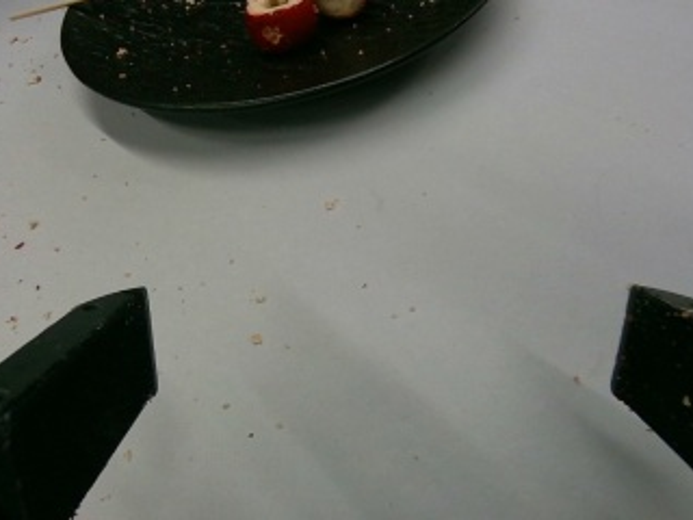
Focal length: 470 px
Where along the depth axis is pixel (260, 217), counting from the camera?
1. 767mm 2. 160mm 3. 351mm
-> 2
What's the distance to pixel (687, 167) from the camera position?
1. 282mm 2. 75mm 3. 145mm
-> 3
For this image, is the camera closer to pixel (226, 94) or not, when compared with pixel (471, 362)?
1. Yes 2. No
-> 2
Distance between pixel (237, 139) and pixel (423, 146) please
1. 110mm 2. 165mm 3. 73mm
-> 3
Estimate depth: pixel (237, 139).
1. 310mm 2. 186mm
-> 2
